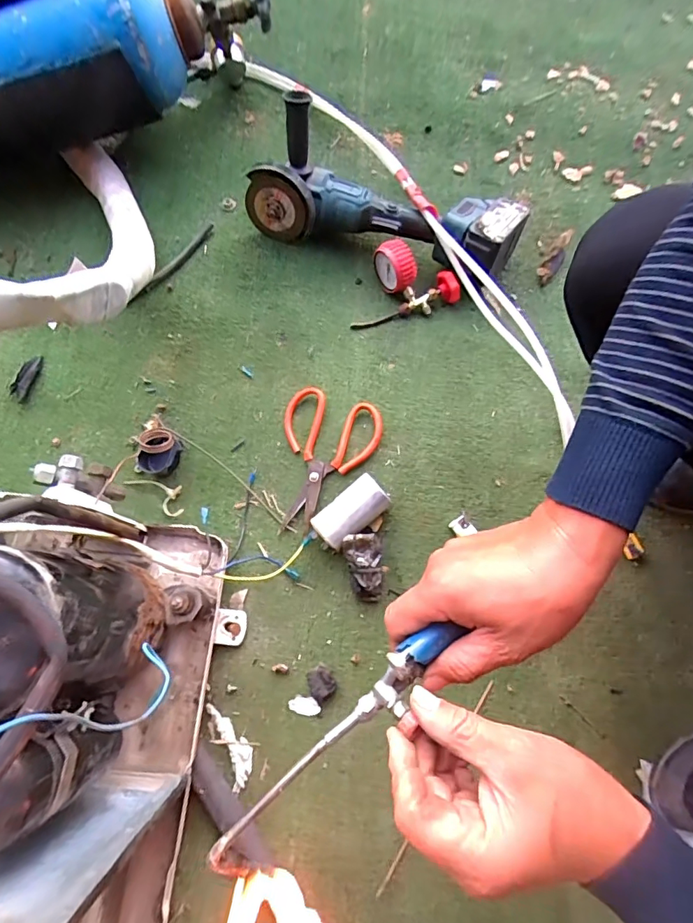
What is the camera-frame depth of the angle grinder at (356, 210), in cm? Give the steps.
Opposite edges: (272, 164), (498, 276)
True size across the view ≈ 34.1 cm
Size in pixels = √((498 - 272)² + (276 - 164)²) = 252 px
Focal length ≈ 480 px
Distance = focal length · true size / size in pixels = 480 · 34.1 / 252 = 65.0 cm
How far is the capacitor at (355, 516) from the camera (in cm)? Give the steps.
Opposite edges: (321, 539), (380, 487)
True size across the view ≈ 9.7 cm
Size in pixels = √((380 - 321)² + (539 - 487)²) = 79 px
Distance = focal length · true size / size in pixels = 480 · 9.7 / 79 = 58.9 cm
